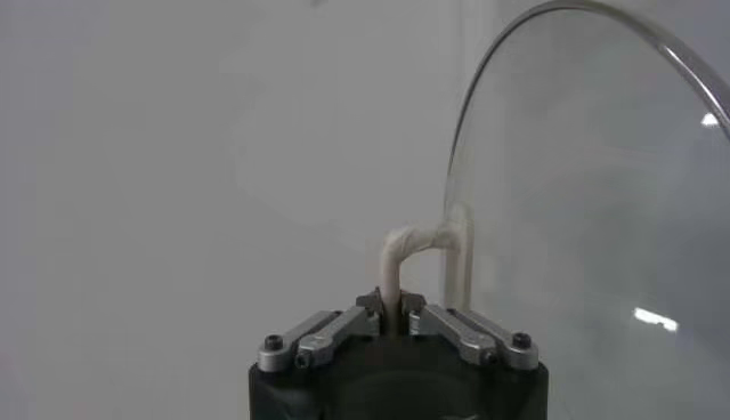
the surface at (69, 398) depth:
24.9 in.
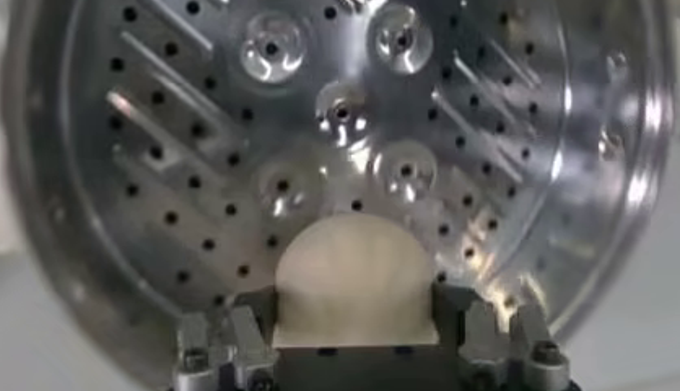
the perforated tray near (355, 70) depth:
11.6 in.
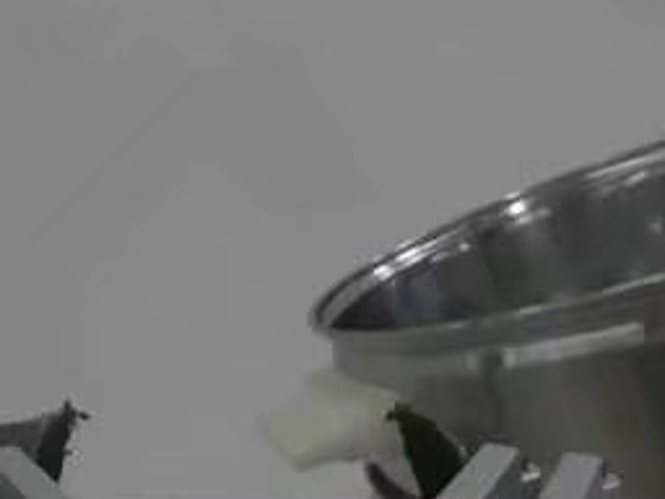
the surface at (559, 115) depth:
28.2 in.
